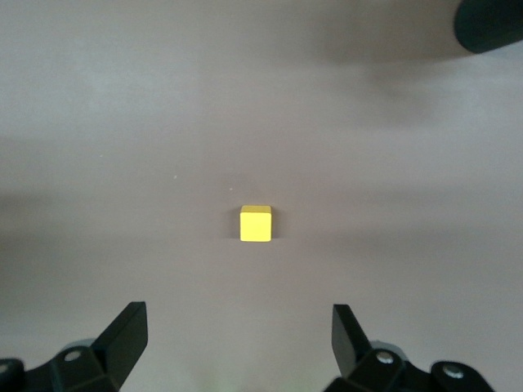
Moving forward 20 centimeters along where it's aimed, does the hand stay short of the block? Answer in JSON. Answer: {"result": true}
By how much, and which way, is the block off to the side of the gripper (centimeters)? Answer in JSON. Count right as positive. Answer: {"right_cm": 0.1}
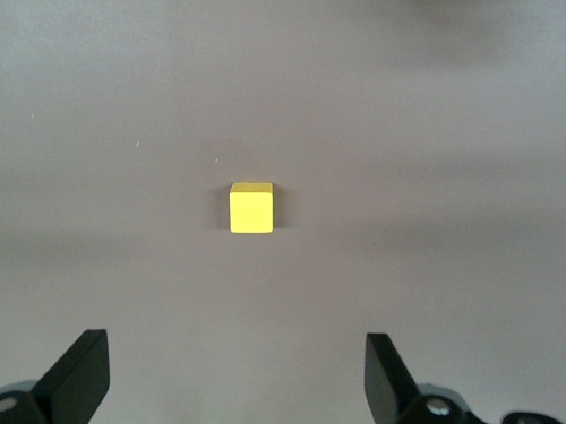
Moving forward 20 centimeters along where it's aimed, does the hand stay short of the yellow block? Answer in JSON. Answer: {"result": true}
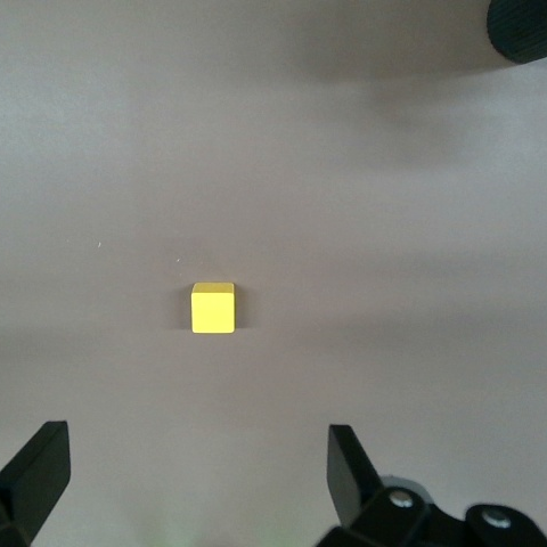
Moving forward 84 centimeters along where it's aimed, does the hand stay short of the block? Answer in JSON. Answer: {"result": false}
